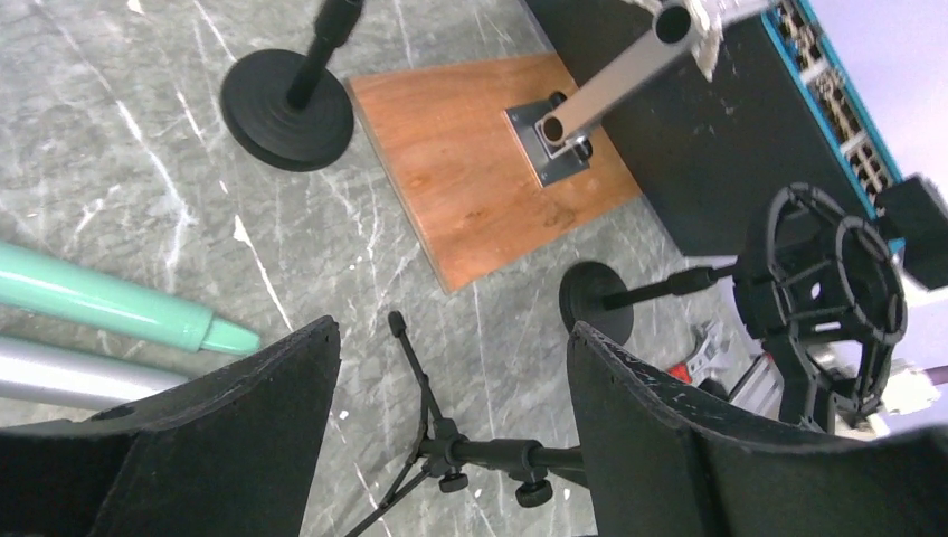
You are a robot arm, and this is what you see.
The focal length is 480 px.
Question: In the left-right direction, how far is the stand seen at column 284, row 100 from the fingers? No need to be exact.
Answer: 15 centimeters to the left

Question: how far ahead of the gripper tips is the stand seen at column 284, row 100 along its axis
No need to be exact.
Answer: 28 centimeters

